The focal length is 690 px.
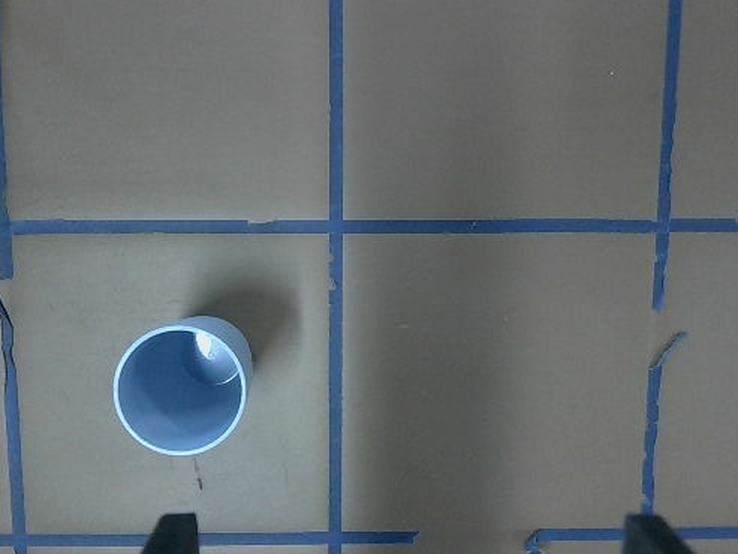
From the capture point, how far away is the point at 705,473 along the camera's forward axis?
0.54m

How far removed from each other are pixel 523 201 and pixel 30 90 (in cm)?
36.2

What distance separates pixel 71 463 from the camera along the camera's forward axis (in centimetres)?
51.9

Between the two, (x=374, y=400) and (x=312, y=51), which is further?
(x=374, y=400)

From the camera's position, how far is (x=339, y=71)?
1.619 ft

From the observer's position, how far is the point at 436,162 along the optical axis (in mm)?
504

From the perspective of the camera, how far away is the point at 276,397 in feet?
1.71

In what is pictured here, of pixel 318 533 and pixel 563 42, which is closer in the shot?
pixel 563 42

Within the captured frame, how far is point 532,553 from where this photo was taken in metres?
0.54

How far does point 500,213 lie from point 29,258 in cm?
34.6

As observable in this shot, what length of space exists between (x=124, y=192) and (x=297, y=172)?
125mm

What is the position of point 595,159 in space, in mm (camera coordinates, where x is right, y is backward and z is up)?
(164, -508, 86)

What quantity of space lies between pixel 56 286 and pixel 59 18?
0.19 meters

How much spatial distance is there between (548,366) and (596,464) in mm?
87

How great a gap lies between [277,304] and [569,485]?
10.37 inches

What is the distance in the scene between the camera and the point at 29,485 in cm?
51.9

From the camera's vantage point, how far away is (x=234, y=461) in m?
0.52

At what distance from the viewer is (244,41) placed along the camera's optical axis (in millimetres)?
488

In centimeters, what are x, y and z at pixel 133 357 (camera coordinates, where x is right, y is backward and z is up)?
(-15.0, -44.0, -5.1)

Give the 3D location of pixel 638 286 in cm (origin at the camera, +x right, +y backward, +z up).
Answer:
(20.0, -52.0, -0.7)
